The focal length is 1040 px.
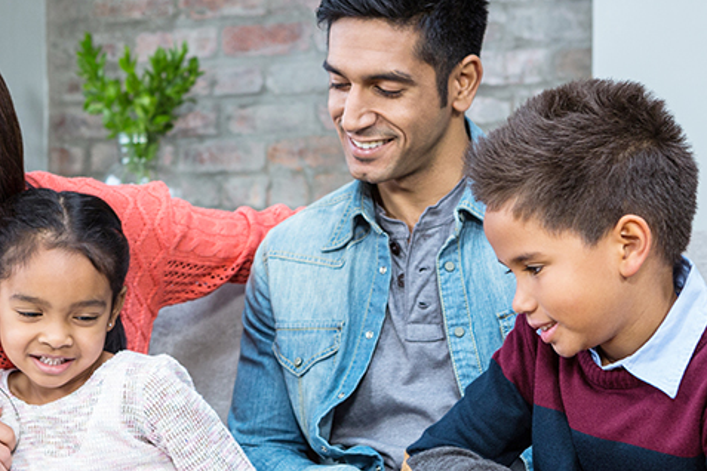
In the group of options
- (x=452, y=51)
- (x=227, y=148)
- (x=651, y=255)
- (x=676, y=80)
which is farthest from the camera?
(x=227, y=148)

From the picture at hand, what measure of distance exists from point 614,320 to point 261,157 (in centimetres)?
182

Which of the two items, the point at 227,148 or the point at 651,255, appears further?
the point at 227,148

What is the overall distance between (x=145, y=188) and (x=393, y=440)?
53 cm

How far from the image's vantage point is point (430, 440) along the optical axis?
3.65 ft

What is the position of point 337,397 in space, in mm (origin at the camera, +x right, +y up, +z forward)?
(-21, -213, 1366)

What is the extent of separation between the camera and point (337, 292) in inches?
55.6

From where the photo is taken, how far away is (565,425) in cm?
107

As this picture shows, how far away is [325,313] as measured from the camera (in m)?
1.41

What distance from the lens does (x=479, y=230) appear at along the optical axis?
4.67 ft

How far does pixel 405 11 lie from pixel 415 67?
73 mm

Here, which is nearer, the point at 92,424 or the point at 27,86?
the point at 92,424

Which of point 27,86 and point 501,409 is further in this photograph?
point 27,86

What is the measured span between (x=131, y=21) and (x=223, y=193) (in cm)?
53

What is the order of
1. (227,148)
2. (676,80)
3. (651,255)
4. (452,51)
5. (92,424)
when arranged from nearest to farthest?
1. (651,255)
2. (92,424)
3. (452,51)
4. (676,80)
5. (227,148)

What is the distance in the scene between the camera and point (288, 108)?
2722 millimetres

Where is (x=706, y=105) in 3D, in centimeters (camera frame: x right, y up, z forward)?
(75, 27, 231)

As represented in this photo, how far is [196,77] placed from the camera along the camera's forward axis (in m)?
2.68

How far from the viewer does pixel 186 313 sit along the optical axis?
1.66 metres

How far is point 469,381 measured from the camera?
52.6 inches

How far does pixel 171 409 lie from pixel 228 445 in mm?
79

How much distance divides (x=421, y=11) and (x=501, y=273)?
360mm

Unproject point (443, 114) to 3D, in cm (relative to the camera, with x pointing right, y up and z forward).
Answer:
(12, 16, 144)
